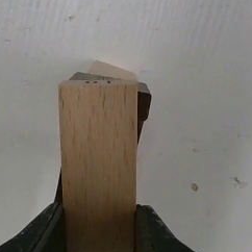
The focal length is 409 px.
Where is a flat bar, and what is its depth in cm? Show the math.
Location: (100, 184)
Edge pixels: (62, 183), (135, 183)
Size in the image = 135 - 62 = 73 px
Physical size: about 2.5 cm
Distance from the camera = focal length * physical size / size in the image = 409 * 2.5 / 73 = 14.0 cm
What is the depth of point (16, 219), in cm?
26.9
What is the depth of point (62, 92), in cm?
13.3
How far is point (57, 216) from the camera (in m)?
0.128
